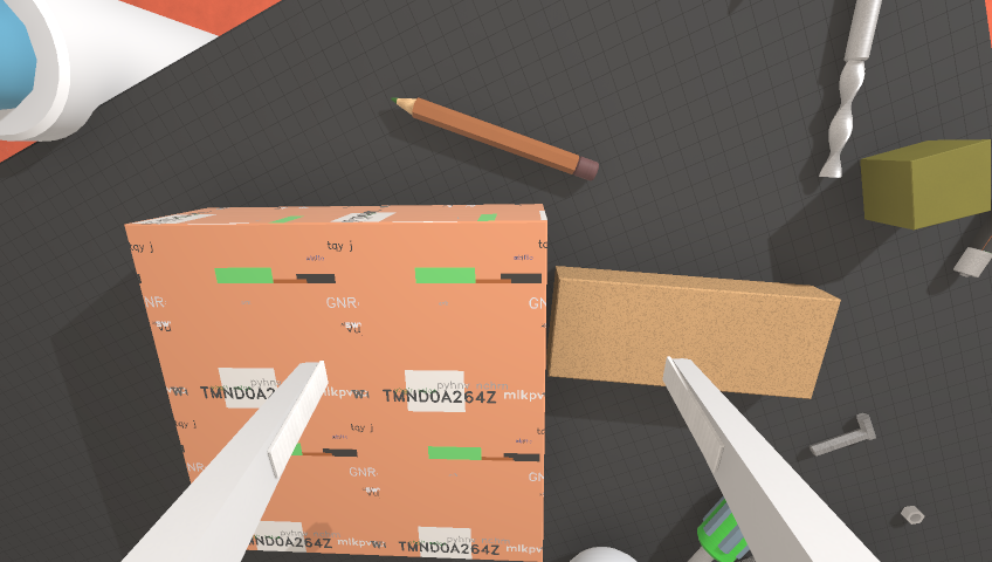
The side offset from the fingertips to the hex key works out to 0.22 m to the right.
The Euclidean distance from the gripper fingertips to the box at (392, 353) is 0.10 m.
Before approaching the screwdriver at (720, 536), the arm must first move 0.14 m to the right and 0.19 m down.
Along the tool axis, the screwdriver at (720, 536) sits beyond the tool tip by 0.08 m.
Looking through the wrist camera, the vertical separation between the gripper's forward line and the cube at (928, 183) is 0.03 m up.
The pencil is located 0.15 m from the end effector's fingertips.
The side of the gripper that the cube at (928, 183) is on is the right.
